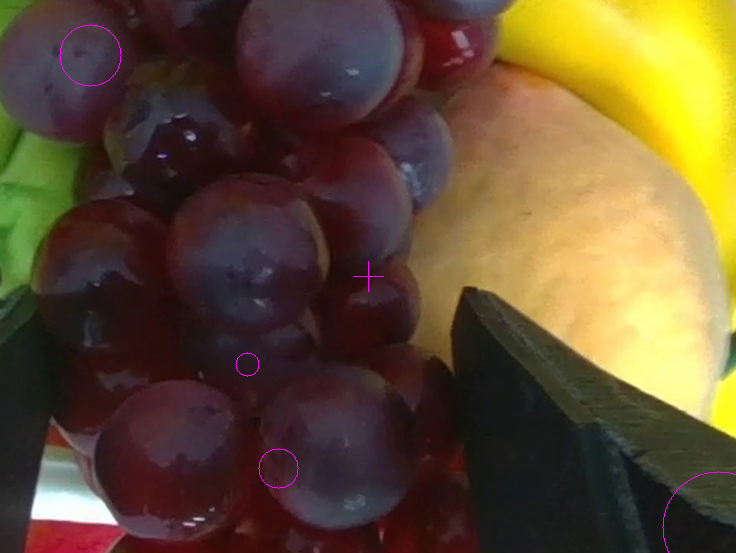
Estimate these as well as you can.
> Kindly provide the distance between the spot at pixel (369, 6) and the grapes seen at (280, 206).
27 millimeters.
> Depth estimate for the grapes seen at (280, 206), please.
118 millimeters.
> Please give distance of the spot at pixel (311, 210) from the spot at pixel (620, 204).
73 millimeters.
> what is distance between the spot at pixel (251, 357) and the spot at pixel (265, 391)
5 millimeters.
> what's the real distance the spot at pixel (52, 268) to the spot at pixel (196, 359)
22 millimeters.
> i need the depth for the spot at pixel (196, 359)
127 millimeters.
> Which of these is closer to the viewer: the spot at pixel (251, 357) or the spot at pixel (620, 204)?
The spot at pixel (251, 357).
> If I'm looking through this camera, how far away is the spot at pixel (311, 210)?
124 millimeters.
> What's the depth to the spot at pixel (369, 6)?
120 millimeters.
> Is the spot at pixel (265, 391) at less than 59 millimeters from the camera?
No.
